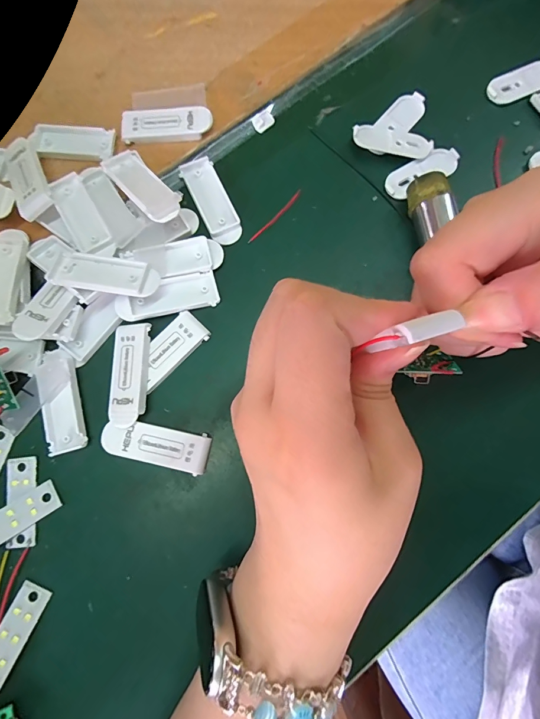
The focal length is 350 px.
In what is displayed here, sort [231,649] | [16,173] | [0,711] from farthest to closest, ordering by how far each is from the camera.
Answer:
[16,173]
[0,711]
[231,649]

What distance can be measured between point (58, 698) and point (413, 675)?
1.030 ft

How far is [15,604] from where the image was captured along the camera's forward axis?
179 millimetres

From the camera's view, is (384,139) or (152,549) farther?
(384,139)

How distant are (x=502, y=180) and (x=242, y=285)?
0.177m

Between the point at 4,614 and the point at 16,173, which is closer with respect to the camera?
the point at 4,614

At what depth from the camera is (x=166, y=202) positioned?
0.647 feet

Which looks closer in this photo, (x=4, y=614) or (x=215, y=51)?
(x=4, y=614)

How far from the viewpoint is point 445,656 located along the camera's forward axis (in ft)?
1.036

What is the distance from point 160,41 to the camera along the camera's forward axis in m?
0.242

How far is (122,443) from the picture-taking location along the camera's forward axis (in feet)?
0.624

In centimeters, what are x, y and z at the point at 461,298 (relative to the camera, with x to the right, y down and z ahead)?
(5.5, -1.8, 10.3)

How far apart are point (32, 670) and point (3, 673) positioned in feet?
0.039

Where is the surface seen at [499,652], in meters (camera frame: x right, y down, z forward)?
(0.198, 0.253, 0.305)

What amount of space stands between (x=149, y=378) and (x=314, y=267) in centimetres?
11.7

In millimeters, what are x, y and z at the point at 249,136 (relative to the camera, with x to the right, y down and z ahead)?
(-13, -145, 230)

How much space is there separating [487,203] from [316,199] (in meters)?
0.136

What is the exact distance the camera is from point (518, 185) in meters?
0.102

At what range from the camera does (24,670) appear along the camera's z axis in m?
0.173

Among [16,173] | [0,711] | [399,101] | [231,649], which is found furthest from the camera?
[399,101]

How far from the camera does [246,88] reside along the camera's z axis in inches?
9.12

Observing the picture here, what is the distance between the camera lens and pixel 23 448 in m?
0.196

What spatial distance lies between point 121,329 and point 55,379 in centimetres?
4.4
